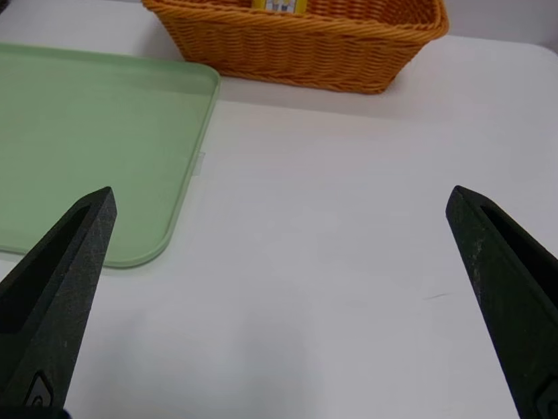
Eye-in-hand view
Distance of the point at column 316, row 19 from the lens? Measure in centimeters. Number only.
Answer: 39.7
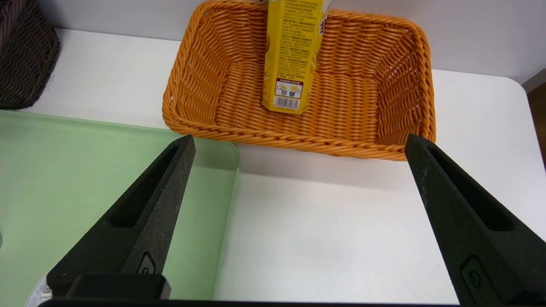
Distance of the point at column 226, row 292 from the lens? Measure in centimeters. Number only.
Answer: 30.9
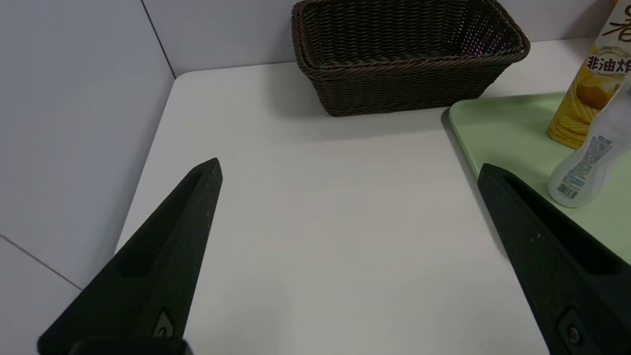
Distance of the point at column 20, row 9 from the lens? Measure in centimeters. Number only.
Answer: 30.4
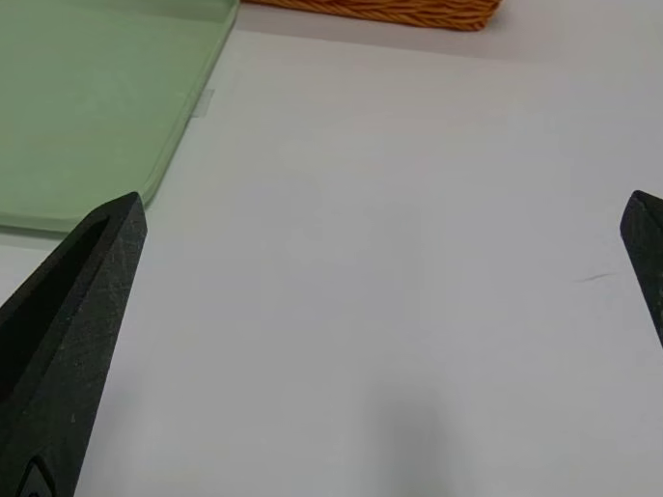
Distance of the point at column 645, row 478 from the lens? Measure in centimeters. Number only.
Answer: 20.2
